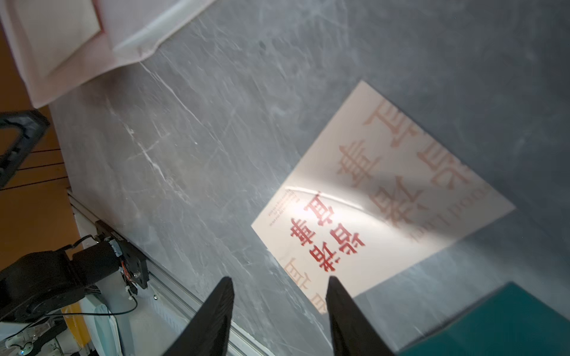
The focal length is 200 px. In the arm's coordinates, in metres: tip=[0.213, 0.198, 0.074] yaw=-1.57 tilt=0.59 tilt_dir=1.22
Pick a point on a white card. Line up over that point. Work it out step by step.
White card: pixel (378, 198)
Where the gripper would land: (326, 227)
Gap right in the image ≈ 0.032 m
Gap up in the image ≈ 0.028 m
Image right, in the arm's axes = (cos(yaw), sin(yaw)) = (cos(-1.57), sin(-1.57)) = (0.001, -1.000)
Image up, in the arm's axes = (-sin(yaw), cos(yaw)) = (1.000, 0.001)
Move = gap right · image right + gap up · image up = 0.032 · (0.001, -1.000) + 0.028 · (1.000, 0.001) = (0.028, -0.032) m
New position = tip + move = (0.213, 0.198) + (0.028, -0.032) = (0.241, 0.166) m
Distance to move = √(0.028² + (-0.032)²) = 0.043 m
Already lined up (within 0.02 m)? 0.043 ≥ 0.02, so no
